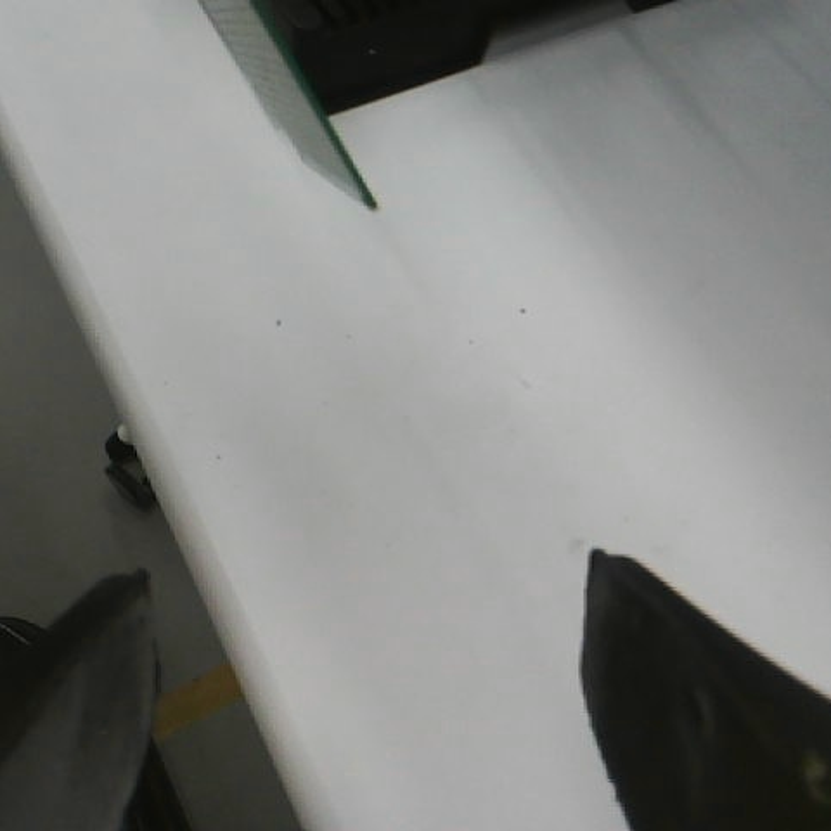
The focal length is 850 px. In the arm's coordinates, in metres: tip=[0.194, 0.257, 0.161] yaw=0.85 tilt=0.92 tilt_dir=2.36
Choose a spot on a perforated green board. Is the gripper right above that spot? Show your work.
Perforated green board: pixel (286, 104)
Spot straight below the gripper: (337, 772)
Error right in the image ≈ -0.016 m
Error up in the image ≈ 0.223 m
Image right, in the arm's axes = (cos(yaw), sin(yaw)) = (cos(0.85), sin(0.85)) = (0.660, 0.751)
Image up, in the arm's axes = (-sin(yaw), cos(yaw)) = (-0.751, 0.660)
Move = error right × image right + error up × image up = -0.016 × (0.660, 0.751) + 0.223 × (-0.751, 0.660) = (-0.178, 0.135) m
New position = tip + move = (0.194, 0.257) + (-0.178, 0.135) = (0.016, 0.392) m
Length of the move = √((-0.178)² + 0.135²) = 0.223 m
Lined up (within 0.02 m)? 0.223 ≥ 0.02, so no
